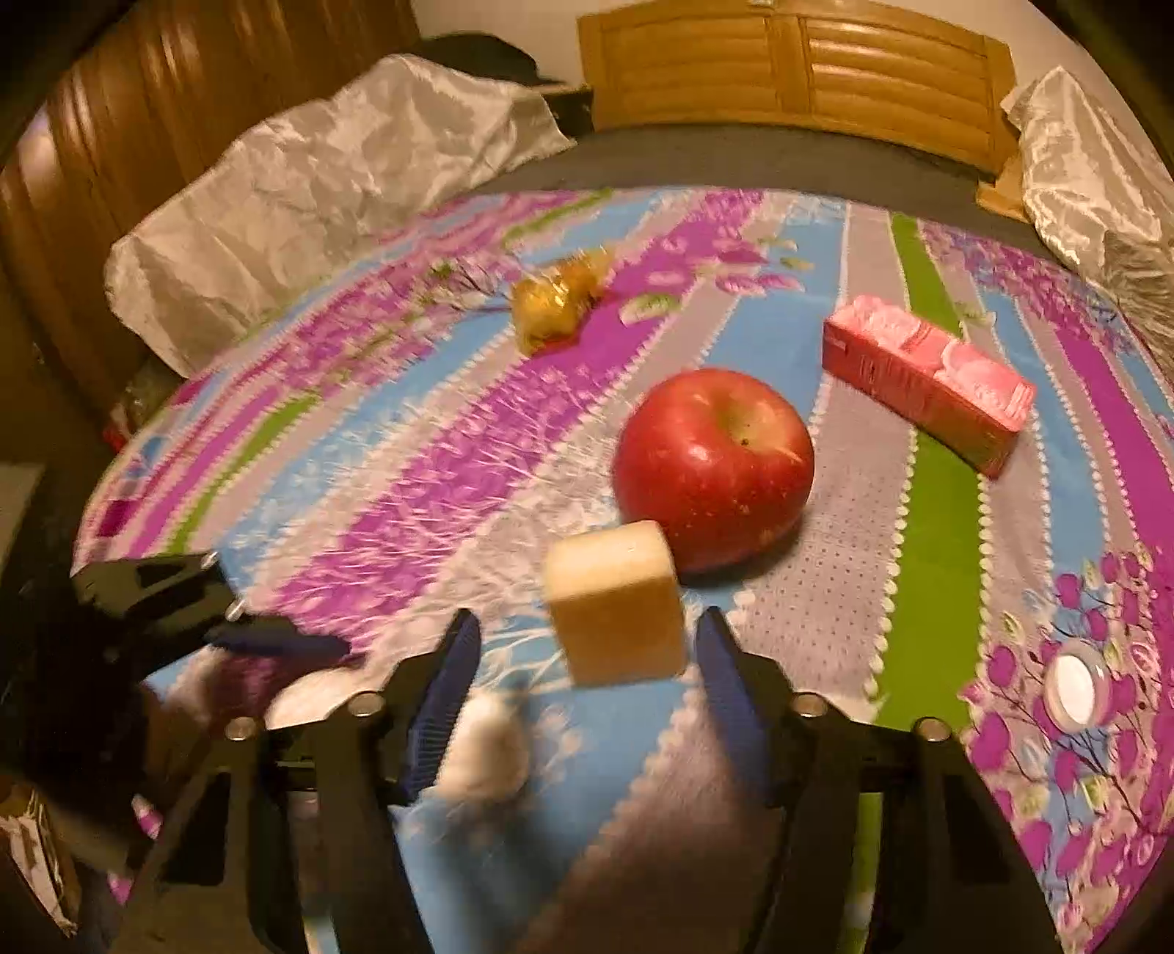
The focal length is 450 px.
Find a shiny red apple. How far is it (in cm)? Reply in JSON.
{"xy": [715, 466], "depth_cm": 12.6}
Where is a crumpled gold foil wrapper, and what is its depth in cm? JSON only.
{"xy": [557, 296], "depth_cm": 27.5}
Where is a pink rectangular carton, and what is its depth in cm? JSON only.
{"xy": [928, 382], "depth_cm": 16.3}
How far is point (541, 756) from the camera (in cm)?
12.7
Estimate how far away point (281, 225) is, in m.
0.80
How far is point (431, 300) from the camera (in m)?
0.40
